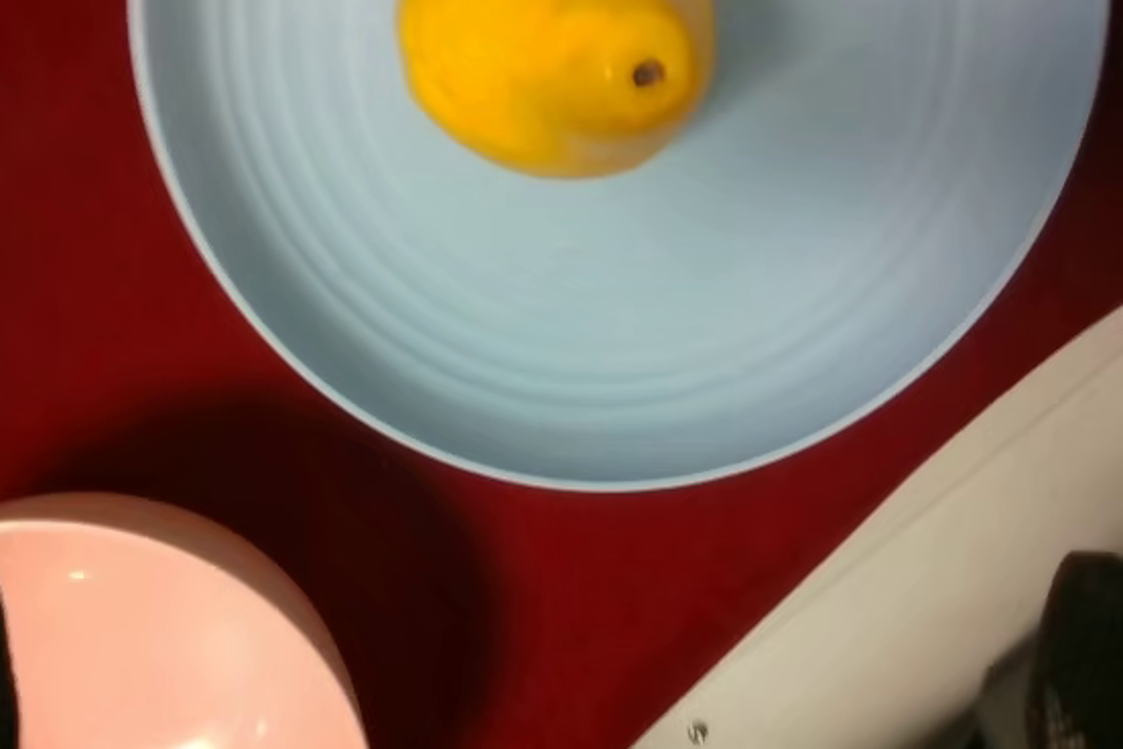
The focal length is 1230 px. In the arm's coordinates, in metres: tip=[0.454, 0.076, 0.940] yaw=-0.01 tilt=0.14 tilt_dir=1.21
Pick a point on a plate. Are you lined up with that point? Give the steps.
Plate: pixel (679, 319)
Spot straight below the gripper: (457, 248)
Gap right in the image ≈ 0.059 m
Gap up in the image ≈ -0.020 m
Image right, in the arm's axes = (cos(yaw), sin(yaw)) = (cos(-0.01), sin(-0.01)) = (1.000, -0.010)
Image up, in the arm's axes = (-sin(yaw), cos(yaw)) = (0.010, 1.000)
Move = gap right · image right + gap up · image up = 0.059 · (1.000, -0.010) + (-0.020) · (0.010, 1.000) = (0.059, -0.021) m
Target = tip + move = (0.454, 0.076) + (0.059, -0.021) = (0.513, 0.055) m
Distance to move = √(0.059² + (-0.021)²) = 0.063 m
Lined up (within 0.02 m)? 0.063 ≥ 0.02, so no
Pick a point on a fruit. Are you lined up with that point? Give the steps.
Fruit: pixel (557, 9)
Spot straight below the gripper: (457, 248)
Gap right in the image ≈ 0.018 m
Gap up in the image ≈ 0.060 m
Image right, in the arm's axes = (cos(yaw), sin(yaw)) = (cos(-0.01), sin(-0.01)) = (1.000, -0.010)
Image up, in the arm's axes = (-sin(yaw), cos(yaw)) = (0.010, 1.000)
Move = gap right · image right + gap up · image up = 0.018 · (1.000, -0.010) + 0.060 · (0.010, 1.000) = (0.019, 0.060) m
Target = tip + move = (0.454, 0.076) + (0.019, 0.060) = (0.473, 0.136) m
Distance to move = √(0.019² + 0.060²) = 0.063 m
Lined up (within 0.02 m)? 0.063 ≥ 0.02, so no
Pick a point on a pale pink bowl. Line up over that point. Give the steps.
Pale pink bowl: pixel (185, 693)
Spot straight below the gripper: (457, 248)
Gap right in the image ≈ -0.080 m
Gap up in the image ≈ -0.129 m
Image right, in the arm's axes = (cos(yaw), sin(yaw)) = (cos(-0.01), sin(-0.01)) = (1.000, -0.010)
Image up, in the arm's axes = (-sin(yaw), cos(yaw)) = (0.010, 1.000)
Move = gap right · image right + gap up · image up = -0.080 · (1.000, -0.010) + (-0.129) · (0.010, 1.000) = (-0.081, -0.128) m
Target = tip + move = (0.454, 0.076) + (-0.081, -0.128) = (0.373, -0.052) m
Distance to move = √((-0.081)² + (-0.128)²) = 0.151 m
Lined up to begin with (within 0.02 m)? 0.151 ≥ 0.02, so no
